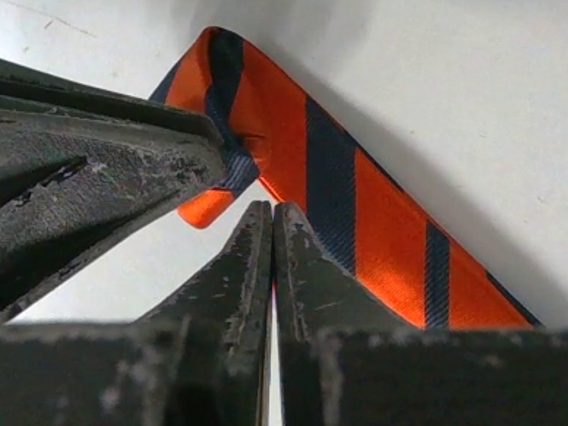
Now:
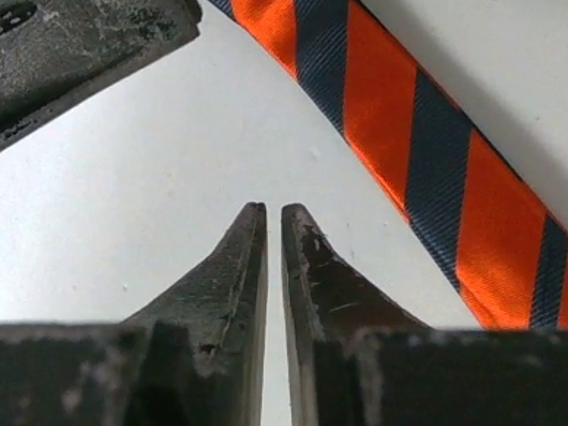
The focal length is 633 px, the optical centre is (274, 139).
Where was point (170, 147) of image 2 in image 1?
hidden
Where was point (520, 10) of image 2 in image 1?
[385, 35]
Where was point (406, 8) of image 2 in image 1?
[287, 41]
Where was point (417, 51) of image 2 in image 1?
[302, 81]
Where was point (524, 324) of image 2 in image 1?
[422, 325]
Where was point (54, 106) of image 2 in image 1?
moved
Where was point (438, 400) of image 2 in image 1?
on the gripper
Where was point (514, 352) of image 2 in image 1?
on the gripper
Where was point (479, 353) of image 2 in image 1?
on the gripper
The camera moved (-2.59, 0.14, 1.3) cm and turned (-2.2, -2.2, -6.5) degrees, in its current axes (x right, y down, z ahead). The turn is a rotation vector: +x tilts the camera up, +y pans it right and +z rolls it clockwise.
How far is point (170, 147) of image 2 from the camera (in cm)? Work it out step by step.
Same point in image 1: hidden, so can't triangulate
Estimated depth ≈ 26.9 cm
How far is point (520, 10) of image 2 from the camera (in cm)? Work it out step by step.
Same point in image 1: (385, 35)
Lens distortion: small
Corrected for the turn = (385, 35) rotated by (2.2, 2.2, 6.5) degrees = (424, 24)
Disparity in x = 424 - 520 = -96 px
Pixels from centre = 424 - 274 = 150 px
Depth = (focal length × move right - pixels from centre × move ahead) / disparity = (633 × (-2.59) - 150 × 1.3) / (-96) = (-1639.47 - 195) / (-96) = -1834.47 / (-96) = 19.1 cm
